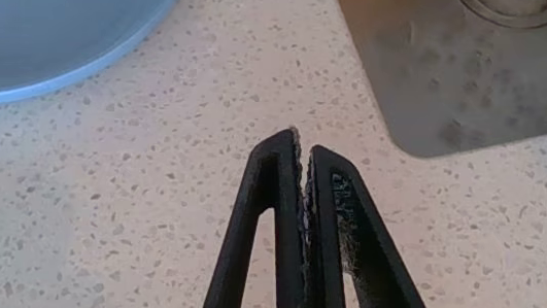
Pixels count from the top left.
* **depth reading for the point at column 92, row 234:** 29.1 cm
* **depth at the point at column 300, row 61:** 34.1 cm
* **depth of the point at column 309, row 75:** 33.7 cm
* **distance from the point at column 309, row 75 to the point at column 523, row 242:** 12.7 cm
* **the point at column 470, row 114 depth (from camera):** 56.2 cm
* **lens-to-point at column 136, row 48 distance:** 34.4 cm
